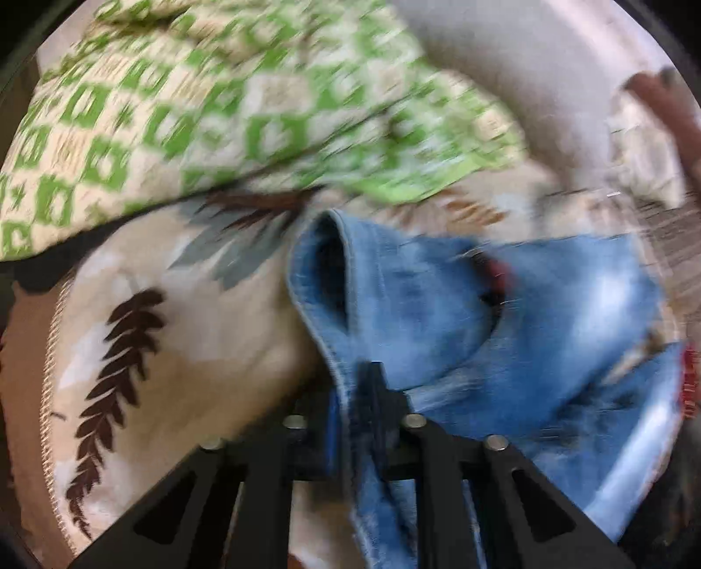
Point (326, 172) is how far from the camera?
Options: 0.804m | 0.403m | 0.203m | 1.600m
0.203m
Estimate depth: point (438, 407).
Options: 0.050m | 0.125m | 0.079m
0.125m
Which is the more distant of point (152, 230) and point (359, 360)?
Options: point (152, 230) | point (359, 360)
point (152, 230)
Which sits in front relative to the camera, point (187, 405) or point (189, 317)?
Options: point (189, 317) | point (187, 405)
point (187, 405)
camera to point (144, 208) distance pls
Options: 0.168m | 0.077m | 0.369m | 0.811m
0.168m
Report the point-to-point distance between point (189, 317) and point (438, 407).
Options: 0.158m | 0.274m
0.158m
